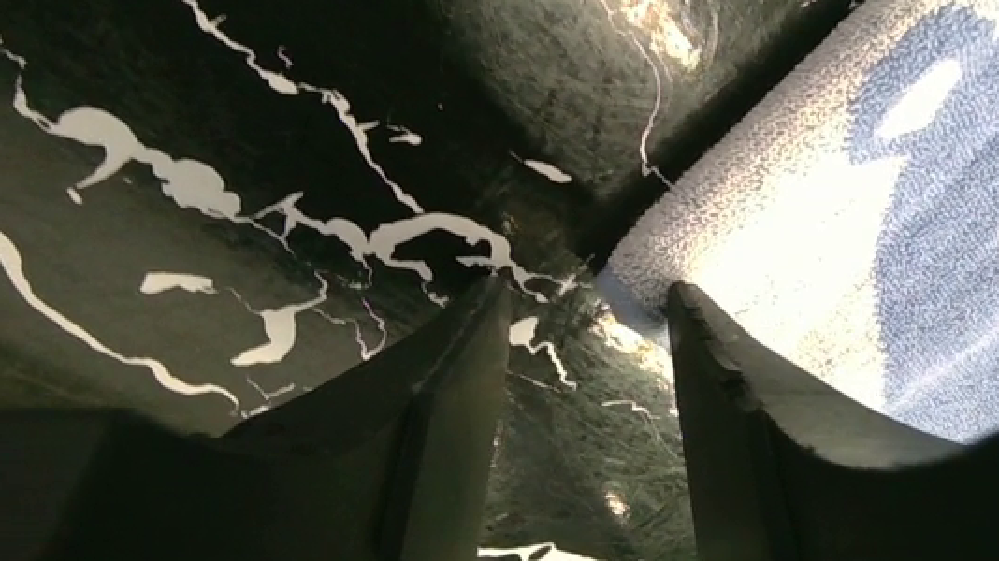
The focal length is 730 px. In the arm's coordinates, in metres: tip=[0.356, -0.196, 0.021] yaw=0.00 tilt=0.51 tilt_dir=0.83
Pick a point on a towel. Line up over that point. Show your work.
Towel: at (943, 217)
Spot straight below the gripper: (571, 275)
Gap right in the picture ~ 0.090 m
Gap up in the picture ~ 0.005 m
Picture right, in the arm's axes = (cos(yaw), sin(yaw)) = (cos(0.00), sin(0.00)) = (1.000, 0.000)
Picture up, in the arm's axes = (-sin(yaw), cos(yaw)) = (0.000, 1.000)
Move = gap right * picture right + gap up * picture up = 0.090 * (1.000, 0.000) + 0.005 * (0.000, 1.000) = (0.090, 0.005) m
Target = tip + move = (0.356, -0.196) + (0.090, 0.005) = (0.446, -0.191) m
Distance to move = sqrt(0.090**2 + 0.005**2) = 0.090 m
Already lined up (within 0.02 m)? 0.090 >= 0.02, so no
